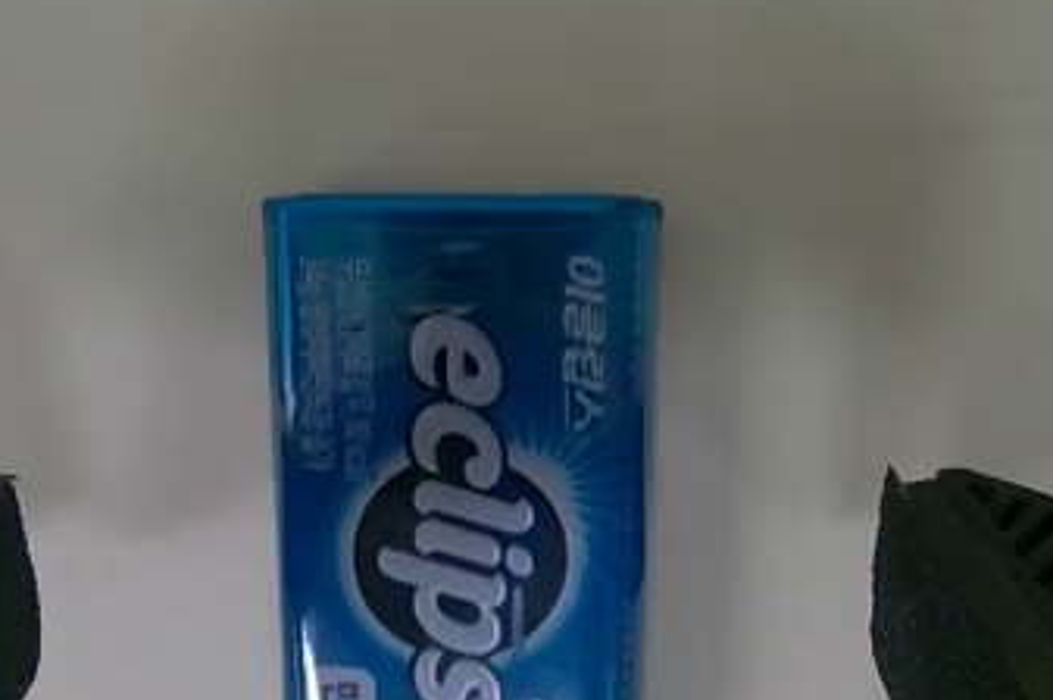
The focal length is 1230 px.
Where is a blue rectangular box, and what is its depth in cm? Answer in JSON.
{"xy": [460, 339], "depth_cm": 11.5}
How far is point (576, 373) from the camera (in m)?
0.12
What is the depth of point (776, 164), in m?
0.14
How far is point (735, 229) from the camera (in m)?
0.14
